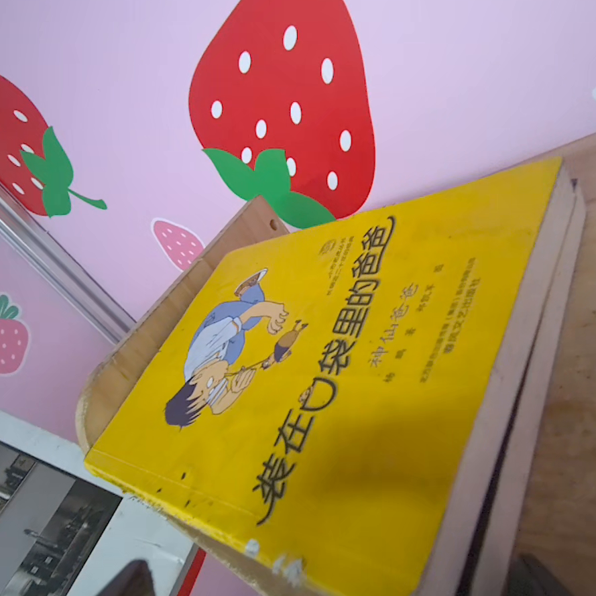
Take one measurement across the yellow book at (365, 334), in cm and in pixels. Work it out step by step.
Physical span ≈ 14.1 cm
Edges: (256, 558), (434, 194)
Apparent span = √((434 - 256)² + (558 - 194)²) = 405 px
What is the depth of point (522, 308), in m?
0.123
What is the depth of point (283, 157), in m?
0.385
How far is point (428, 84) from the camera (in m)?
0.301
